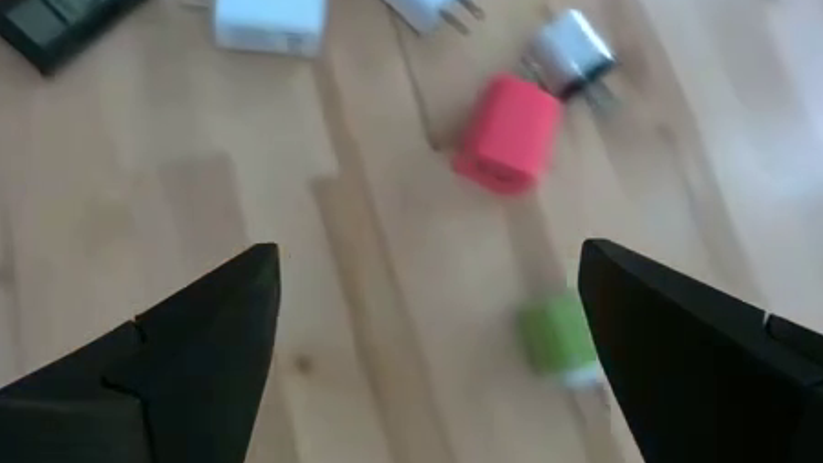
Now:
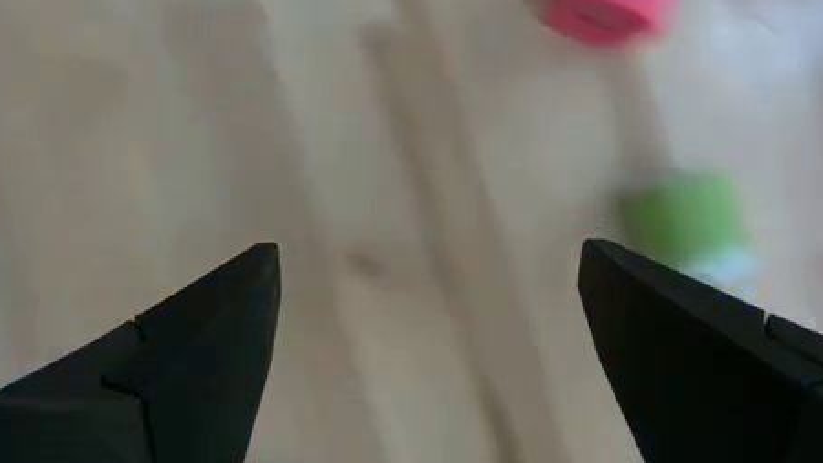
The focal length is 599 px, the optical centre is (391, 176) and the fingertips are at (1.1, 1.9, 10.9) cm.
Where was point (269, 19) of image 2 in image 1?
[239, 172]
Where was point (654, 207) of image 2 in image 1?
[546, 322]
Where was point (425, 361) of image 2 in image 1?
[354, 450]
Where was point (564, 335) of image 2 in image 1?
[471, 430]
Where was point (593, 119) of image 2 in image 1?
[497, 250]
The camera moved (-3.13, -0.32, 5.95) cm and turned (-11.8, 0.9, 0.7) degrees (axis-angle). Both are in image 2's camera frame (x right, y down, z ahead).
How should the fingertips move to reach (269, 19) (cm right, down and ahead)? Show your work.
Match in image 1: (239, 172)
Lens distortion: small
Corrected for the turn = (239, 172) rotated by (11.8, -0.9, -0.7) degrees = (225, 48)
Shift in x = 225 - 269 = -44 px
Pixels from centre = 225 - 391 = -166 px
Depth = (focal length * move right - pixels from centre * move ahead) / shift = (599 * (-3.13) - (-166) * 5.95) / (-44) = (-1874.87 - (-987.7)) / (-44) = -887.17 / (-44) = 20.2 cm
Right of the camera = (x - centre x) * depth / focal length = (269 - 391) * 20.2 / 599 = -4.1 cm
Down from the camera = (y - centre y) * depth / focal length = (19 - 176) * 20.2 / 599 = -5.3 cm
Offset = (right, down, depth) - fingertips = (-4.1, -5.3, 20.2) - (1.1, 1.9, 10.9) = (-5.2, -7.2, 9.3) cm
Between the fingers? no
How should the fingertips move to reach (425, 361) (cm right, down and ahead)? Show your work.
Match in image 1: (354, 450)
Lens distortion: small
Corrected for the turn = (354, 450) rotated by (11.8, -0.9, -0.7) degrees = (350, 313)
Shift in x = 350 - 425 = -75 px
Pixels from centre = 350 - 391 = -41 px
Depth = (focal length * move right - pixels from centre * move ahead) / shift = (599 * (-3.13) - (-41) * 5.95) / (-75) = (-1874.87 - (-243.95)) / (-75) = -1630.92 / (-75) = 21.7 cm
Right of the camera = (x - centre x) * depth / focal length = (425 - 391) * 21.7 / 599 = 1.2 cm
Down from the camera = (y - centre y) * depth / focal length = (361 - 176) * 21.7 / 599 = 6.7 cm
Offset = (right, down, depth) - fingertips = (1.2, 6.7, 21.7) - (1.1, 1.9, 10.9) = (0.1, 4.8, 10.8) cm
Between the fingers? no
